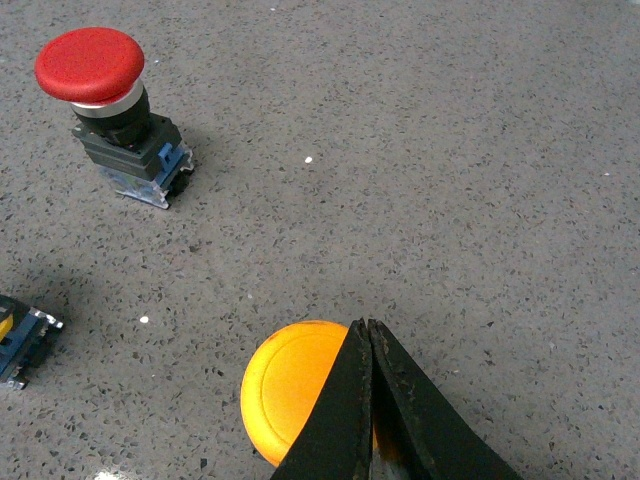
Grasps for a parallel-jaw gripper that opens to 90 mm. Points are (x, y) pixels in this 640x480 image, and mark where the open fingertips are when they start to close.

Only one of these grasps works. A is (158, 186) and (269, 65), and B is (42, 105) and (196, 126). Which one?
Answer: B

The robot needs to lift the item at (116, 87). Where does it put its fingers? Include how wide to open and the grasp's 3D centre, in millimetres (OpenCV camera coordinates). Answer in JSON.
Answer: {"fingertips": [[45, 141], [182, 87]], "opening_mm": 61, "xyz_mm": [-88, -57, 171]}

